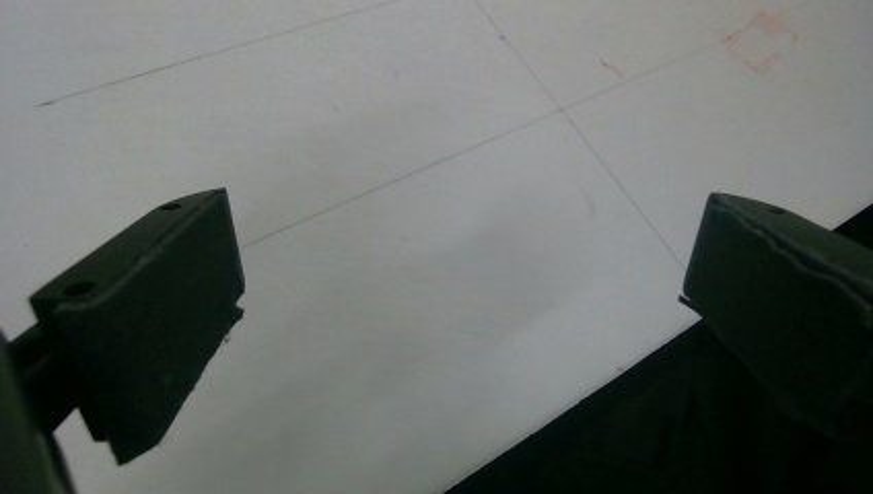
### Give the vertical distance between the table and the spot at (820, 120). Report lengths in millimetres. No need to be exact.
0 mm.

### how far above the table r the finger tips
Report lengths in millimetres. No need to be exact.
63 mm.

